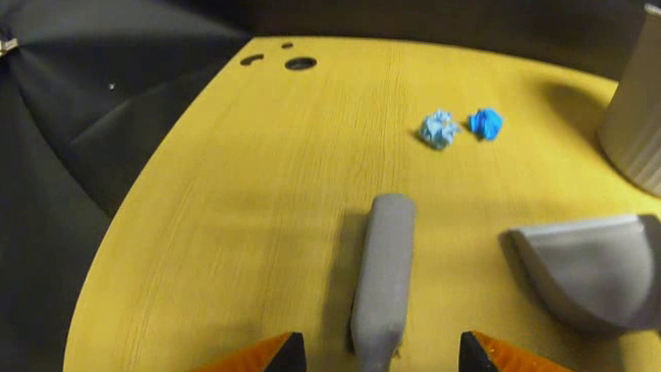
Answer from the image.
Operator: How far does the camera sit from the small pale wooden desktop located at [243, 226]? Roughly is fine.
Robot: 29 centimeters
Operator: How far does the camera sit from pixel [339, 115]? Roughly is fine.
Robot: 40 centimeters
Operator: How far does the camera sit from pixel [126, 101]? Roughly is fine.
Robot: 52 centimeters
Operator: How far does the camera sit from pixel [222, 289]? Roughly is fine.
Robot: 24 centimeters
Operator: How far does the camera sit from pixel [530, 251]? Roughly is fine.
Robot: 23 centimeters
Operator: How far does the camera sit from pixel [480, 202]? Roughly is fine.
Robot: 30 centimeters
